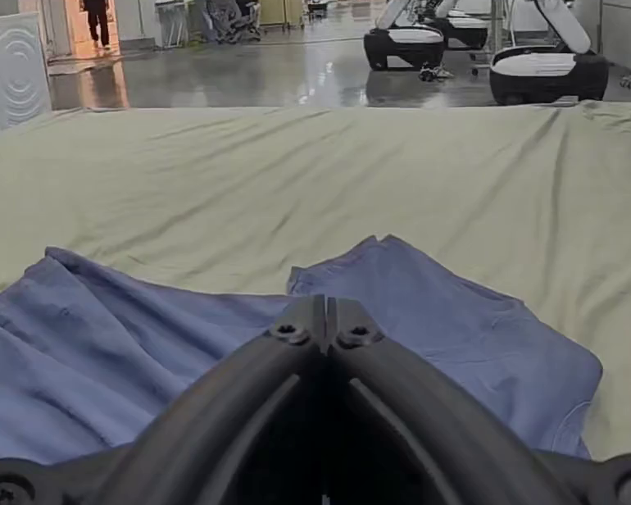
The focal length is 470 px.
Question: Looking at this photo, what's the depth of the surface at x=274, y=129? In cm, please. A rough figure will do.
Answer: about 104 centimeters

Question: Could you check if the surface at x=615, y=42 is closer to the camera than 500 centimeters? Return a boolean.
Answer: true

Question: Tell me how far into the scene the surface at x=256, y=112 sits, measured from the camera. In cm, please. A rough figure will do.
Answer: about 120 centimeters

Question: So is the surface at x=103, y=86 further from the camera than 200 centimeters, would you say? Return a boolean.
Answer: true

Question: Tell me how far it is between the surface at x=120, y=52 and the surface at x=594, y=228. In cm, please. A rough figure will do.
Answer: about 815 centimeters

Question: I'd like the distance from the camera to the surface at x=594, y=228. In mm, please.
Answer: about 550 millimeters

